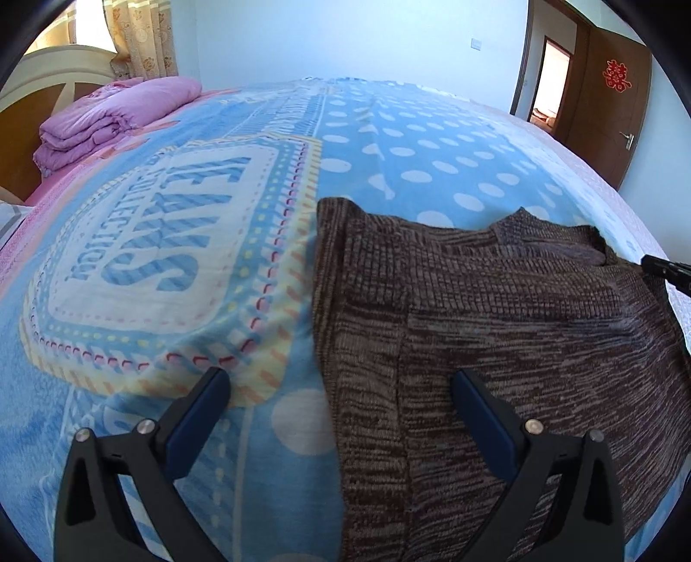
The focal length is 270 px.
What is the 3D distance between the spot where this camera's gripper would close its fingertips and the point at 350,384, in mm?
29

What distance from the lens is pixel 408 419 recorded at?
0.095 m

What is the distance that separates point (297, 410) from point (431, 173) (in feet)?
0.843

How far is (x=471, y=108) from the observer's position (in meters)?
0.626

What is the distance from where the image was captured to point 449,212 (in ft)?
0.664

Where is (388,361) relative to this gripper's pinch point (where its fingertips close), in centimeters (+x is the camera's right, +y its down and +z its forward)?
(2.2, -0.6, -2.0)

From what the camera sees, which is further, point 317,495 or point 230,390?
point 230,390

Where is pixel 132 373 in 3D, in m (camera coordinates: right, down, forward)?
(-0.104, 0.040, 0.100)

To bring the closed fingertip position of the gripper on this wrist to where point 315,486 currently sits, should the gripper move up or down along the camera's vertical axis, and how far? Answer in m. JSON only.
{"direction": "down", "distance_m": 0.037}

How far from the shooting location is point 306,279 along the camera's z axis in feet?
0.467

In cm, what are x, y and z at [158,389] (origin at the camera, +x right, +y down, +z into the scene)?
(-8.2, 4.3, 9.5)

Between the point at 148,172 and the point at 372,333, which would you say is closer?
the point at 372,333

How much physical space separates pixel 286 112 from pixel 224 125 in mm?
110

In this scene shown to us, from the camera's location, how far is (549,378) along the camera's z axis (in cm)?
10.5

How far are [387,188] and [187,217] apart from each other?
0.170 m

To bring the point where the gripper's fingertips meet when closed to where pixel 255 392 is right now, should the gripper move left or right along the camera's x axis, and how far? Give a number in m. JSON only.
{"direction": "left", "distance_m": 0.034}

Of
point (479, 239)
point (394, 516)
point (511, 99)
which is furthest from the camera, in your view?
point (511, 99)

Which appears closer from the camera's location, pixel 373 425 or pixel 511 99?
pixel 373 425

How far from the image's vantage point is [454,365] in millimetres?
111

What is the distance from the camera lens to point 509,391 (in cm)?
10.2

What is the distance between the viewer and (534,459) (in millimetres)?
45

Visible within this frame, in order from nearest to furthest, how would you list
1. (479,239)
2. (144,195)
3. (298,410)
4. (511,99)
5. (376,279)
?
(298,410)
(376,279)
(479,239)
(144,195)
(511,99)

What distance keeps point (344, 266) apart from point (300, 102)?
19.07 inches

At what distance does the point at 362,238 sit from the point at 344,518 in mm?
129

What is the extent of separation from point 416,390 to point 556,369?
9.1 cm

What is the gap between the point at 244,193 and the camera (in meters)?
0.198

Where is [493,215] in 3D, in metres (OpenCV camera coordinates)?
(0.145, -0.073, 0.207)
